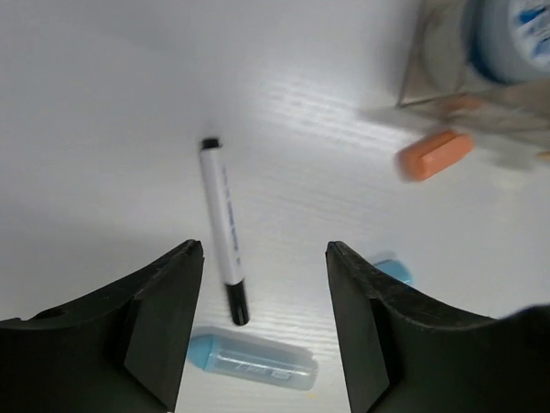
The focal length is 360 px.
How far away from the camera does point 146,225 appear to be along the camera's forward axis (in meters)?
0.219

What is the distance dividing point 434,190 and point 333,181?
79 millimetres

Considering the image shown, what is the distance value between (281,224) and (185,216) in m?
0.062

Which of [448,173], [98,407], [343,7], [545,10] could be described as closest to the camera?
[98,407]

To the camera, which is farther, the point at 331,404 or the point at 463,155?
the point at 331,404

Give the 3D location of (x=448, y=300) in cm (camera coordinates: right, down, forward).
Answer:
(13.6, 7.4, 27.6)

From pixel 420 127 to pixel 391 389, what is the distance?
219 millimetres

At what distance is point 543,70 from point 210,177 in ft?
0.625

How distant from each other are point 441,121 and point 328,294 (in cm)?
14.5

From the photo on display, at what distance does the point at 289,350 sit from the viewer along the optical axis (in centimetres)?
25.2

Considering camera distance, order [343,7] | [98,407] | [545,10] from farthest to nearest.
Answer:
[343,7] > [545,10] > [98,407]

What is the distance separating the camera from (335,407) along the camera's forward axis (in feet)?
0.873

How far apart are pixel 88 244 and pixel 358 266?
172 mm

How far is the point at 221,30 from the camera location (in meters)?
0.213

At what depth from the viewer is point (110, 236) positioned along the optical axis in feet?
0.707

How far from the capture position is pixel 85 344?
0.061m

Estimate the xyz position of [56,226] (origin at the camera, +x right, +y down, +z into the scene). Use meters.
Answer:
(-0.128, 0.012, 0.208)

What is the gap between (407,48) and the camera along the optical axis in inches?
9.48

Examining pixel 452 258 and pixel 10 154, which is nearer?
pixel 10 154

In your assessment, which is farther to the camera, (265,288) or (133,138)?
(265,288)

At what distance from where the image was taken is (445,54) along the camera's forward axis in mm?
206

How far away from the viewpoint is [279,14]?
0.219 m

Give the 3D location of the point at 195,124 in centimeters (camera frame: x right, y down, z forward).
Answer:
(-4.8, -5.0, 21.7)
